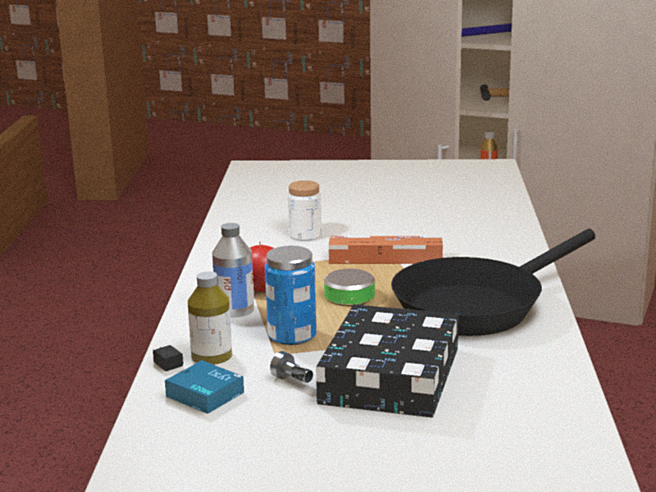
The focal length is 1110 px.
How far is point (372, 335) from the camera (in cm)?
157.5
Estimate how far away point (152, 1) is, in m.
5.454
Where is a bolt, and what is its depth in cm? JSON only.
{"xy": [289, 367], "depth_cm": 156.3}
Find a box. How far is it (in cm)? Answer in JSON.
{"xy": [389, 361], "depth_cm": 150.1}
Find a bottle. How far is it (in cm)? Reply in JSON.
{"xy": [234, 270], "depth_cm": 175.3}
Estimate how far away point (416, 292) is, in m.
1.843
